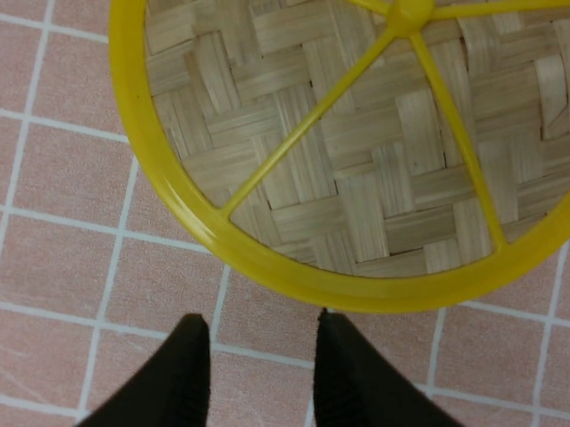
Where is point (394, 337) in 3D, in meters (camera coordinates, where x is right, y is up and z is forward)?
(0.047, -0.054, 0.233)

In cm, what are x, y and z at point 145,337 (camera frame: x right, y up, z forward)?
(-5.9, -5.3, 22.3)

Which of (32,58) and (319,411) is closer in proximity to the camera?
(319,411)

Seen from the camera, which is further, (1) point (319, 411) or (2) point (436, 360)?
(2) point (436, 360)

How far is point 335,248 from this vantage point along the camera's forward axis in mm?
212

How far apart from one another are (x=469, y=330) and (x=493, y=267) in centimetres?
3.5

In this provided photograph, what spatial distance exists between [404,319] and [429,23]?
4.72 inches

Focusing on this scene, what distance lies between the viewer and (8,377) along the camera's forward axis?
21.7 cm

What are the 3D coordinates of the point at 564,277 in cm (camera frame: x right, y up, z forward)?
(12.1, -2.8, 24.1)

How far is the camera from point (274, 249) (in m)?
0.21

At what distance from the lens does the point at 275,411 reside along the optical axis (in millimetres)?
229

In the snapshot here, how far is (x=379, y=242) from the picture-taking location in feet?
0.69

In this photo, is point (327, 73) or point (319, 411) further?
point (327, 73)

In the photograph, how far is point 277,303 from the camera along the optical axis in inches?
8.98

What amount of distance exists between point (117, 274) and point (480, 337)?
158 millimetres

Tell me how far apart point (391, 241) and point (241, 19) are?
0.337ft

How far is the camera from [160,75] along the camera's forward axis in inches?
8.15

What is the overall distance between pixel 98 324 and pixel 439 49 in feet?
0.57

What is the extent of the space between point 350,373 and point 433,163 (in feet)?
0.45

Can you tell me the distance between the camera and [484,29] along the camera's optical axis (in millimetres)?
208

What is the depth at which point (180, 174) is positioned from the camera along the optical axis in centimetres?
20.7
